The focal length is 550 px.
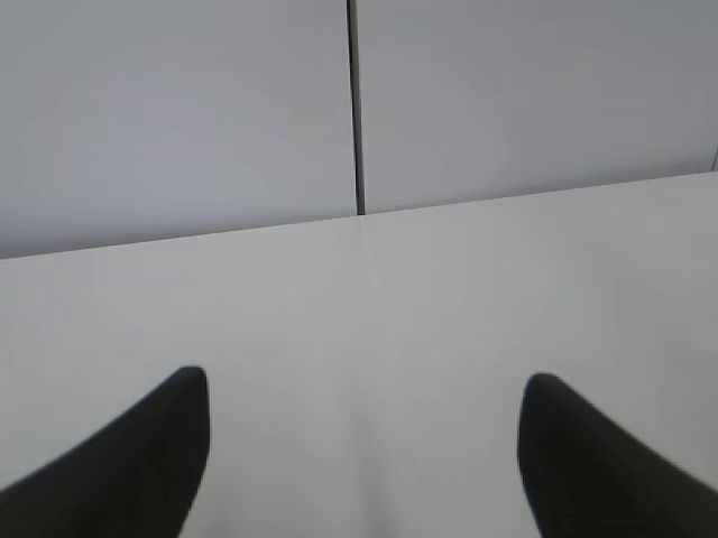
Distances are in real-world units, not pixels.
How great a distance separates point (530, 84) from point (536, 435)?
0.49 m

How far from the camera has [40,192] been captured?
493 mm

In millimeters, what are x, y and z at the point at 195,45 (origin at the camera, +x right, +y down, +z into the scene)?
(-133, -166, 442)

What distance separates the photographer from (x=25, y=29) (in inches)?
16.29

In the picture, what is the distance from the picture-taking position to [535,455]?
11.0cm

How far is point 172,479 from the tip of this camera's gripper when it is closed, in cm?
4.3

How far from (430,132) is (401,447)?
0.32 m

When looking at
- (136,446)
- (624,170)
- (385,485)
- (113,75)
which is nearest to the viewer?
(136,446)

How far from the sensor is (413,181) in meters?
0.56

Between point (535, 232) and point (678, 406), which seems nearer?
point (678, 406)

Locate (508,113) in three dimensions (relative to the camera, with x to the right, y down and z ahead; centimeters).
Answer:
(14.6, -13.9, 55.0)

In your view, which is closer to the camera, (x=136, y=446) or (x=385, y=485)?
(x=136, y=446)

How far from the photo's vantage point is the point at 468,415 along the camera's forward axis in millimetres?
327

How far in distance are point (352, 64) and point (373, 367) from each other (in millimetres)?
265

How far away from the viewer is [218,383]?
13.47 inches

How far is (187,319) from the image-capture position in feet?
1.30

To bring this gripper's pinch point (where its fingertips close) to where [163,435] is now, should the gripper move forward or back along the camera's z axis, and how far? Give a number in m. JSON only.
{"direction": "back", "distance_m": 0.026}

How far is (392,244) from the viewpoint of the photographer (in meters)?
0.50

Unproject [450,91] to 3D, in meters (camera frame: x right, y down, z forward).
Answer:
(0.082, -0.152, 0.516)

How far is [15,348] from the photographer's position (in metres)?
0.37

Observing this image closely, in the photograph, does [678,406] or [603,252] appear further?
[603,252]

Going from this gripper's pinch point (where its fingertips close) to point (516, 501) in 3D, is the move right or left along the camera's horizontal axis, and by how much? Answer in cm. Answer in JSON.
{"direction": "right", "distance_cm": 7.6}

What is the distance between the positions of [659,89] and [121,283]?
0.56 m

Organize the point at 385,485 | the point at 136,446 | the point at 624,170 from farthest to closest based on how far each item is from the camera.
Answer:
the point at 624,170 → the point at 385,485 → the point at 136,446

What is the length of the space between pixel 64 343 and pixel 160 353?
0.07 metres

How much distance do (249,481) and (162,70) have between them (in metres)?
0.33

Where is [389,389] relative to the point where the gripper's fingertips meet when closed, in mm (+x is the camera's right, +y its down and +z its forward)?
(15, 52, 222)
